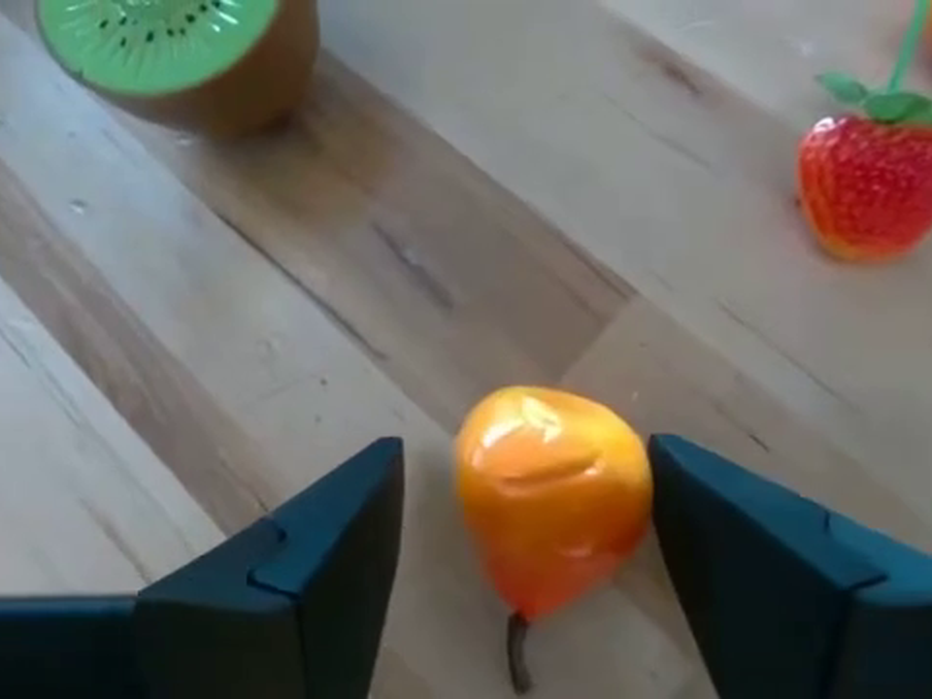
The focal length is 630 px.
fingertips → the strawberry at [880, 173]	7.3 cm
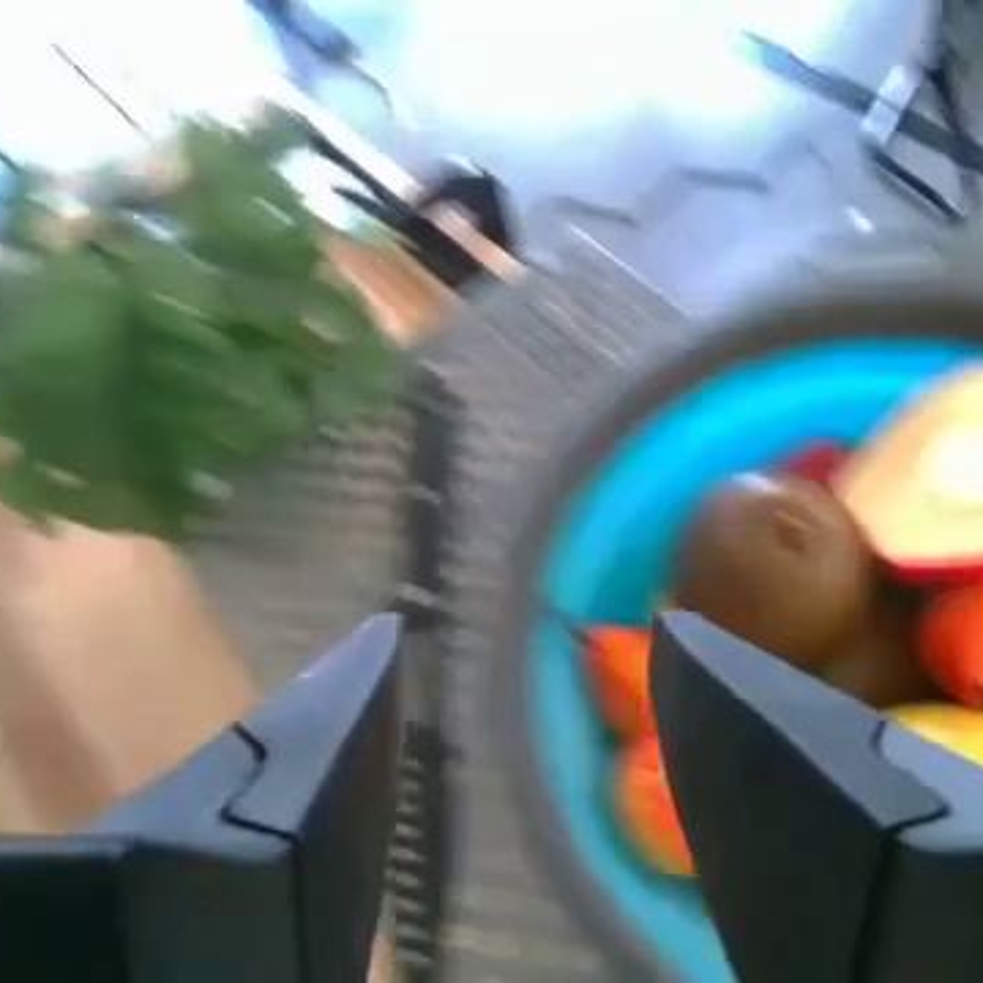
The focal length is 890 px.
fingertips → the brown kiwi at [765, 558]	12.0 cm
